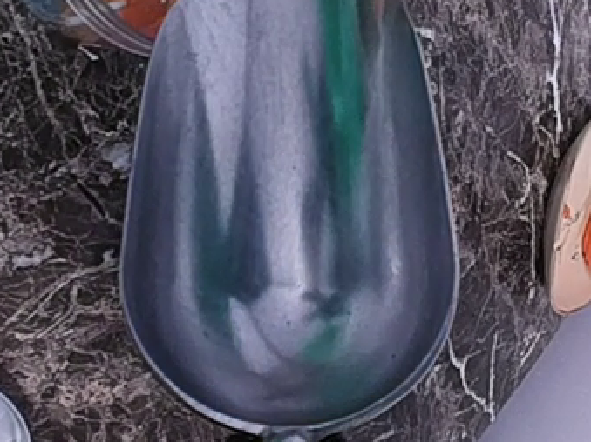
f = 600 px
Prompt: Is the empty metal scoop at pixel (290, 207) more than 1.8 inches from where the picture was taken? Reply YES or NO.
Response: YES

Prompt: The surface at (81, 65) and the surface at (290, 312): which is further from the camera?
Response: surface at (81, 65)

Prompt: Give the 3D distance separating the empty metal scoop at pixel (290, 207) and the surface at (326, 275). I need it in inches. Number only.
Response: 0.5

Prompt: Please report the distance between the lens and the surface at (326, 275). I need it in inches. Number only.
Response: 3.7

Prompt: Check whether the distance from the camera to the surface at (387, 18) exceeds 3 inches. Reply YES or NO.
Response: YES

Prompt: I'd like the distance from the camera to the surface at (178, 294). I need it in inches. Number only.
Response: 3.7

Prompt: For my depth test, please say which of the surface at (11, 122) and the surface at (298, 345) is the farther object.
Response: surface at (11, 122)

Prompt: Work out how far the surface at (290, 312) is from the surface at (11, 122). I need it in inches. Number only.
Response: 5.4

